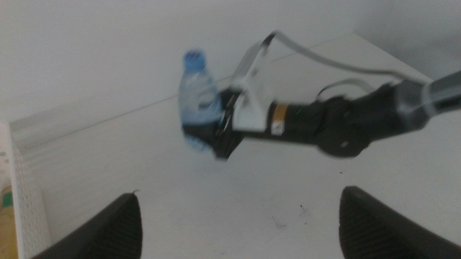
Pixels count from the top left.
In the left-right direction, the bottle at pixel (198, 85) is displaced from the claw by 4.9 cm to the left.
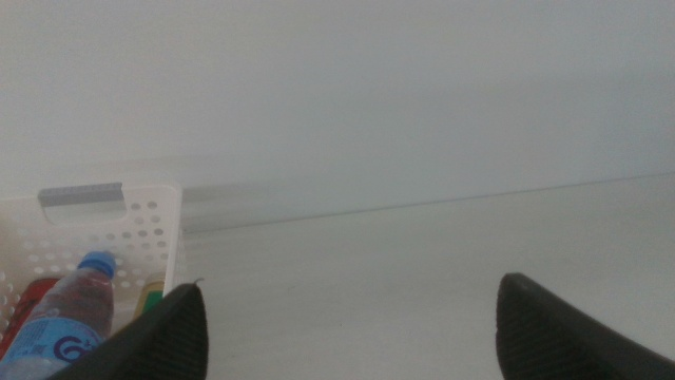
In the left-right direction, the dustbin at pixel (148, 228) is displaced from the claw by 19.5 cm to the left.
